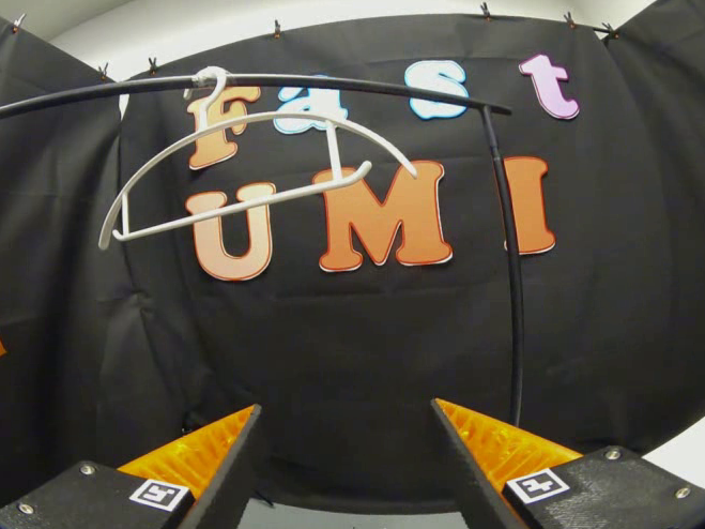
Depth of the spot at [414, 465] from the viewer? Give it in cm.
Approximately 92.5 centimeters.
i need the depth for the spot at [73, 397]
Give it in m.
Estimated at 0.742 meters.
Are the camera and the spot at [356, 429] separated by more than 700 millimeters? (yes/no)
Yes
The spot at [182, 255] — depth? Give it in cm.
Around 106.5 centimeters.
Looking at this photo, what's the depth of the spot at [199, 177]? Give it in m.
Approximately 1.074 meters.
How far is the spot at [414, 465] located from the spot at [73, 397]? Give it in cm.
It comes to 113.7 centimeters.
